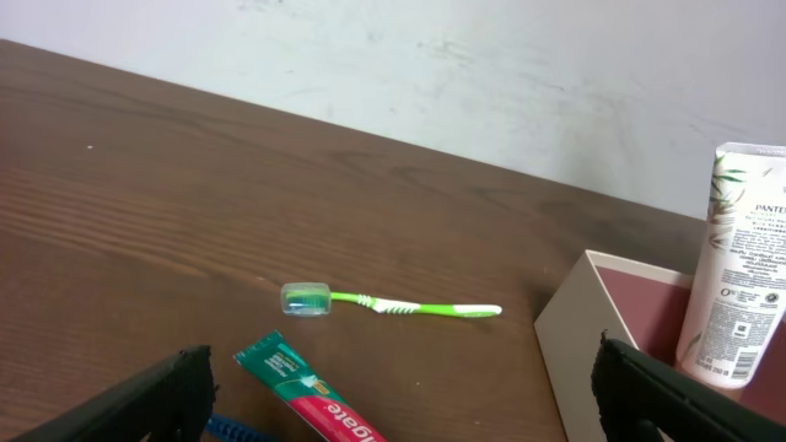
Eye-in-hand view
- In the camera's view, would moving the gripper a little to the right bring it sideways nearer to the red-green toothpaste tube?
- No
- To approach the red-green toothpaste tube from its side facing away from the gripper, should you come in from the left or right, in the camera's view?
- Left
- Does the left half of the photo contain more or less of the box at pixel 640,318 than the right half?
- Less
